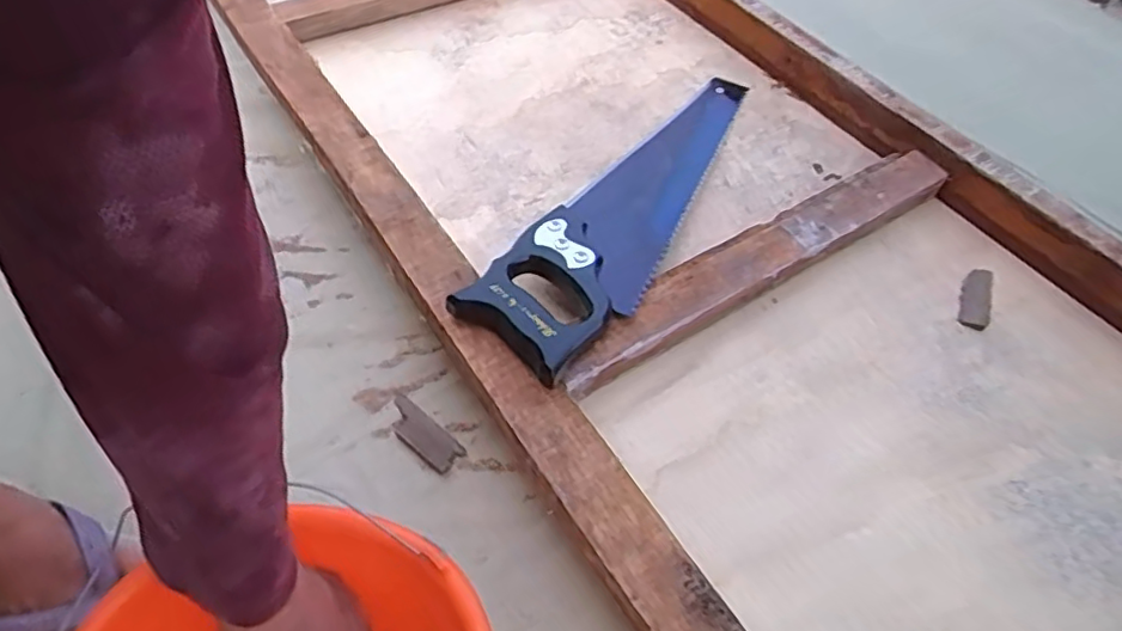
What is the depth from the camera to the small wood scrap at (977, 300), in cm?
69.9
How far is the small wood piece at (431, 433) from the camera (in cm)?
64.9
